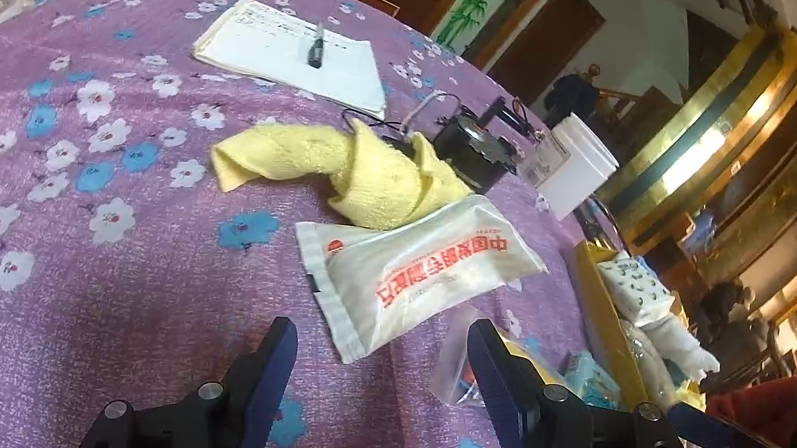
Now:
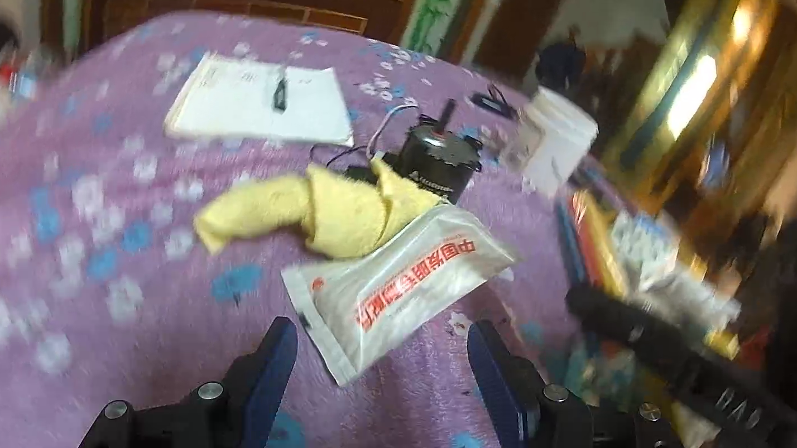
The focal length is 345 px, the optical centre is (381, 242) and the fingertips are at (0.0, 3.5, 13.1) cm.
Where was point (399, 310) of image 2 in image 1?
[419, 294]
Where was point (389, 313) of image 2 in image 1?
[409, 294]
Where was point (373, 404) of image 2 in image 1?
[380, 395]
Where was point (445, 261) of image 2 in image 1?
[473, 254]
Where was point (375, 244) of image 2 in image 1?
[404, 219]
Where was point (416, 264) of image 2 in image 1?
[445, 248]
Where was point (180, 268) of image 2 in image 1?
[184, 201]
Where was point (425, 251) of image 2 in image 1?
[457, 238]
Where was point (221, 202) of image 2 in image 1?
[246, 137]
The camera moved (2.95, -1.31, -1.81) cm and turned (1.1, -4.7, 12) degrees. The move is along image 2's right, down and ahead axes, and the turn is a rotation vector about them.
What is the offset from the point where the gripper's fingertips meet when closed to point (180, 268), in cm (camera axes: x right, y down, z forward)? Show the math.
Match in image 1: (184, 201)
Lens distortion: too large to triangulate
Depth ≈ 17.1 cm
Right of the camera ≈ -11.3 cm
Down from the camera ≈ 1.5 cm
From the fingertips = (right, down, depth) − fingertips = (-11.3, 1.5, 17.1) − (0.0, 3.5, 13.1) = (-11.3, -2.0, 4.0) cm
Would the fingertips close on that exact spot? no
